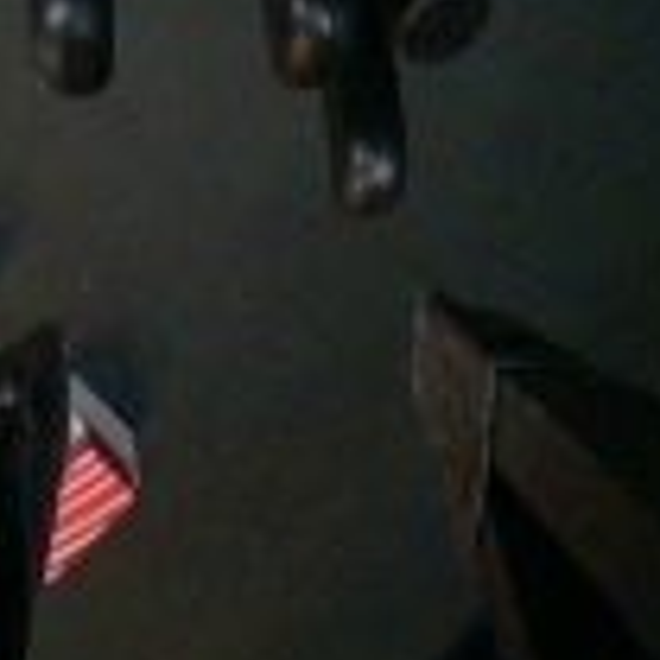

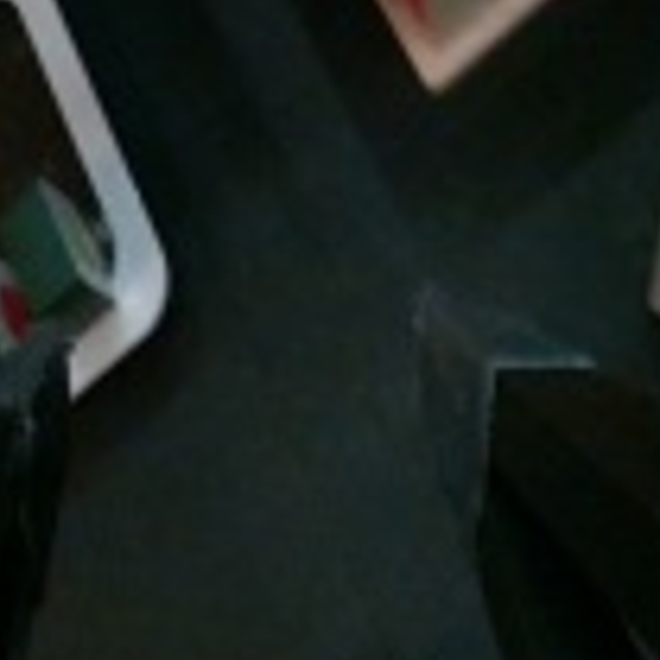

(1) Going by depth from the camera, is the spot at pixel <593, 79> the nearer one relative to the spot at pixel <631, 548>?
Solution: Nope
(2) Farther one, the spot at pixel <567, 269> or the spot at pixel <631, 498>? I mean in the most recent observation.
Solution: spot at pixel <567, 269>
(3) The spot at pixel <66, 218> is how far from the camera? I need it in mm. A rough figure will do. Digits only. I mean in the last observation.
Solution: 359
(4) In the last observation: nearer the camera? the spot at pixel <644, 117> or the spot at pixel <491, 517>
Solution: spot at pixel <491, 517>
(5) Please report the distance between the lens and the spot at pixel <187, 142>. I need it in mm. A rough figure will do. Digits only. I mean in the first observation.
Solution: 315
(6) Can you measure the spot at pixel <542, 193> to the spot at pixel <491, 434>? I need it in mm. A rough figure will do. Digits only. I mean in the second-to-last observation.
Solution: 251
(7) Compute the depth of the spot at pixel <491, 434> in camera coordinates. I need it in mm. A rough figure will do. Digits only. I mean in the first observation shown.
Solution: 124
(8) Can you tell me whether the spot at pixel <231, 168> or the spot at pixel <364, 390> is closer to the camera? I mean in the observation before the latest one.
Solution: spot at pixel <231, 168>
